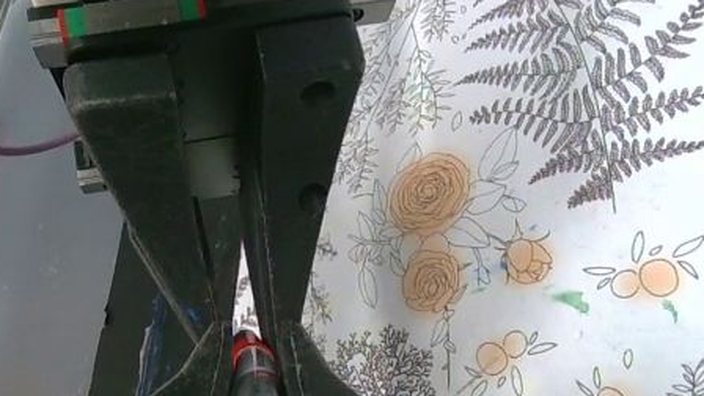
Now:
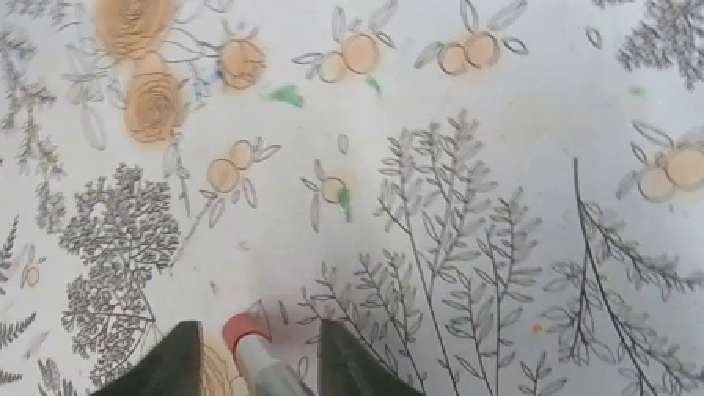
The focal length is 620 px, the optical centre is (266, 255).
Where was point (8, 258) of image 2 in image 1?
hidden
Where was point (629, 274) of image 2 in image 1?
out of view
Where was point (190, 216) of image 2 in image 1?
[450, 388]
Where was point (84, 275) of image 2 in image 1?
out of view
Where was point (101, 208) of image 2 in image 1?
[360, 359]
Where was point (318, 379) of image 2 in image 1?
out of view
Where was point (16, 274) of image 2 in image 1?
out of view
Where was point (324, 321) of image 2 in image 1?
out of view
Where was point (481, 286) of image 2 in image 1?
out of view
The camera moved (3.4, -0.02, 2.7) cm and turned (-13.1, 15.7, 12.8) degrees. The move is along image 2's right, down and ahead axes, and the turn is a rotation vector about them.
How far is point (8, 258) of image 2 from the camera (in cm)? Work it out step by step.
Same point in image 1: hidden, so can't triangulate
Estimated depth ≈ 26.9 cm
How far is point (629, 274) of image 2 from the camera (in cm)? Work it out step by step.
Same point in image 1: out of view, so can't triangulate
Estimated depth ≈ 15.4 cm
